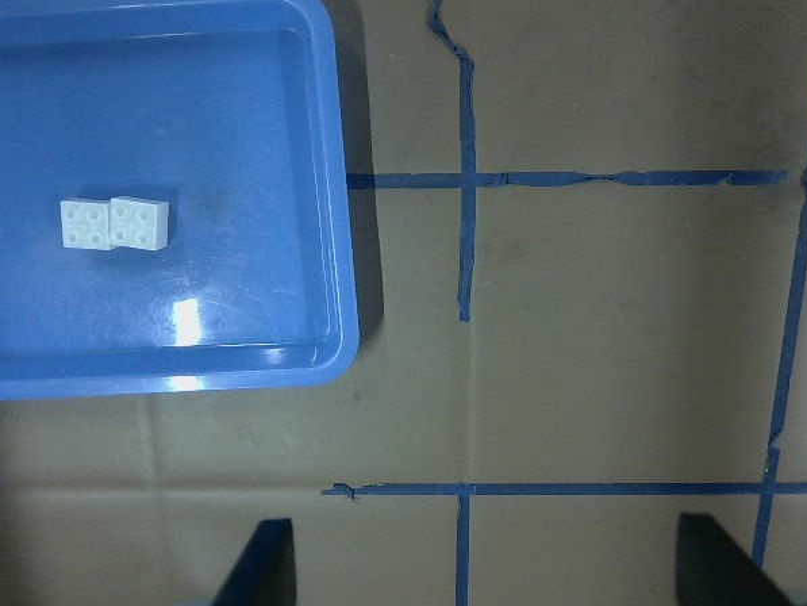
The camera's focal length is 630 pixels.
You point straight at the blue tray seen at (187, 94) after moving 181 millimeters left and 169 millimeters up.
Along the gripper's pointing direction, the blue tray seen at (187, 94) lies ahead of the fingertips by 286 millimeters.
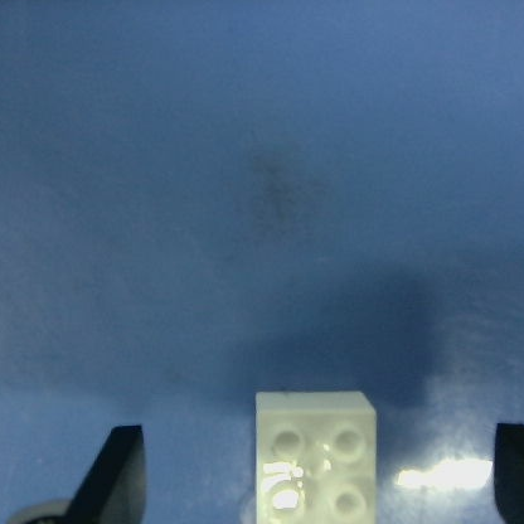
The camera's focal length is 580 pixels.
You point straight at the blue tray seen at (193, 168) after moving 38 millimeters left and 72 millimeters up.
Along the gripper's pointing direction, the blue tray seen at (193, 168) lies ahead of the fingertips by 23 millimeters.
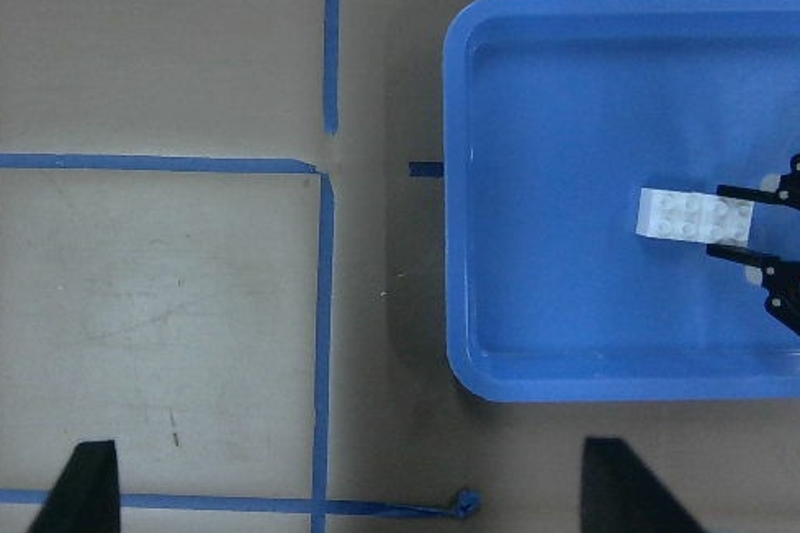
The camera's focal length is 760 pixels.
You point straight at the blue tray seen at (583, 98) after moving 183 millimeters right and 68 millimeters up.
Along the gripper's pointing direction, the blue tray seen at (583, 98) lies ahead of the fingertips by 375 millimeters.
